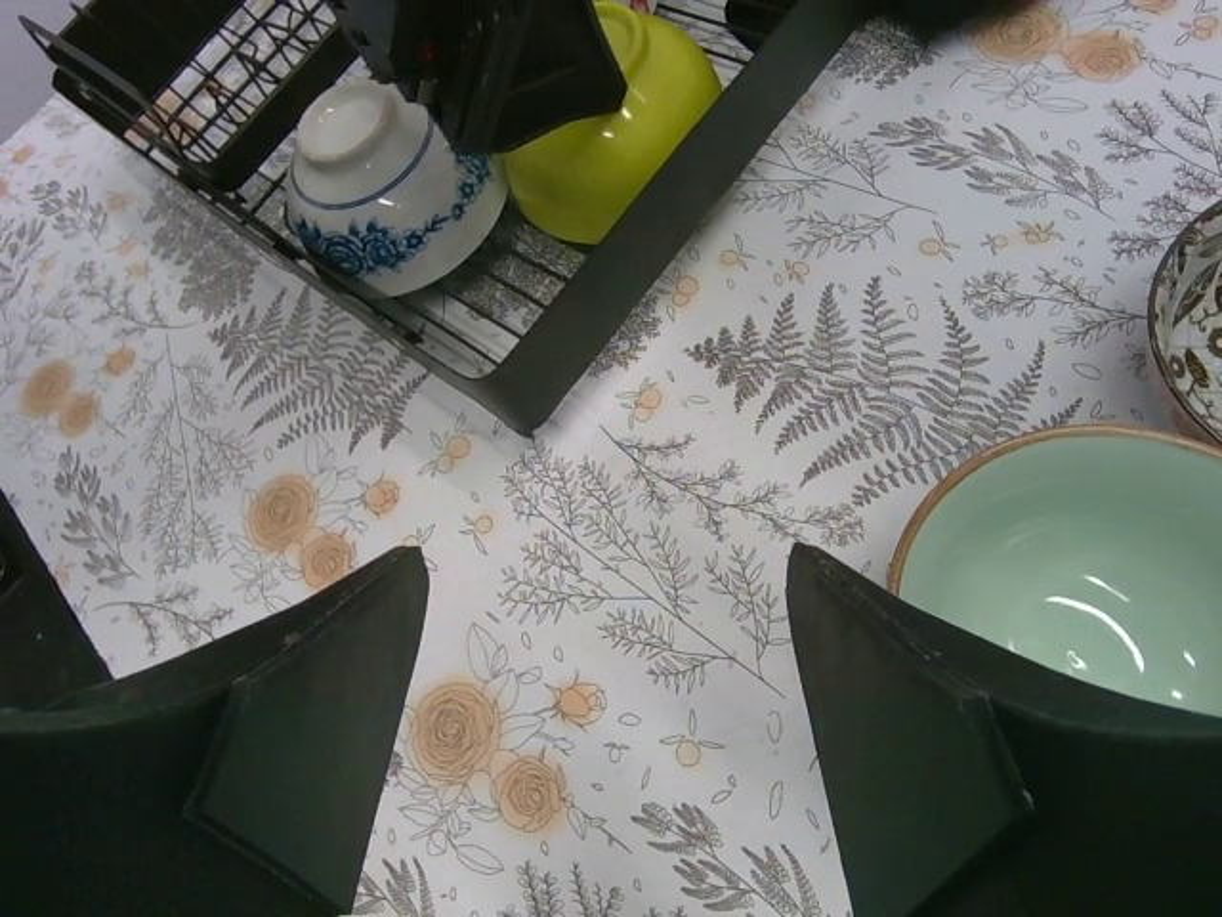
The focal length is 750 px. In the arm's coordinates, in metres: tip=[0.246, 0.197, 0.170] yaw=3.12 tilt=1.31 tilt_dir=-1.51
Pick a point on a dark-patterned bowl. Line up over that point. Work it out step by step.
Dark-patterned bowl: pixel (1186, 297)
Where the gripper would land: (721, 678)
Error right in the image: about 0.173 m
Error up in the image: about 0.118 m
Image right, in the arm's axes = (cos(yaw), sin(yaw)) = (cos(3.12), sin(3.12)) = (-1.000, 0.022)
Image up, in the arm's axes = (-sin(yaw), cos(yaw)) = (-0.022, -1.000)
Move = error right * image right + error up * image up = 0.173 * (-1.000, 0.022) + 0.118 * (-0.022, -1.000) = (-0.176, -0.114) m
Goal = tip + move = (0.246, 0.197) + (-0.176, -0.114) = (0.070, 0.083) m
Distance to move = sqrt((-0.176)^2 + (-0.114)^2) = 0.210 m
Lined up before the move (within 0.02 m)? 0.210 >= 0.02, so no
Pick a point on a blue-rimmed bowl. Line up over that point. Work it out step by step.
Blue-rimmed bowl: pixel (388, 205)
Where the gripper would land: (721, 678)
Error right in the image: about -0.128 m
Error up in the image: about 0.199 m
Image right, in the arm's axes = (cos(yaw), sin(yaw)) = (cos(3.12), sin(3.12)) = (-1.000, 0.022)
Image up, in the arm's axes = (-sin(yaw), cos(yaw)) = (-0.022, -1.000)
Move = error right * image right + error up * image up = -0.128 * (-1.000, 0.022) + 0.199 * (-0.022, -1.000) = (0.124, -0.202) m
Goal = tip + move = (0.246, 0.197) + (0.124, -0.202) = (0.370, -0.005) m
Distance to move = sqrt(0.124^2 + (-0.202)^2) = 0.237 m
Lined up before the move (within 0.02 m)? 0.237 >= 0.02, so no
